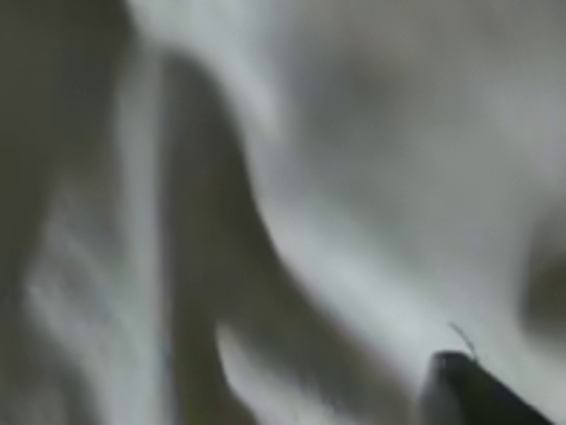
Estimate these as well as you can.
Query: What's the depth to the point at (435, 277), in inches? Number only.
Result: 5.4
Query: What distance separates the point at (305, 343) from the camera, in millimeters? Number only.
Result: 147
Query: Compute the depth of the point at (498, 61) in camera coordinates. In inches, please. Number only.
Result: 4.9
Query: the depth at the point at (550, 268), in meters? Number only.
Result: 0.129
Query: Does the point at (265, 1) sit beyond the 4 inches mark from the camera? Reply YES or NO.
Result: YES.
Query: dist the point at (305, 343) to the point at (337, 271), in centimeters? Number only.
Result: 1.3
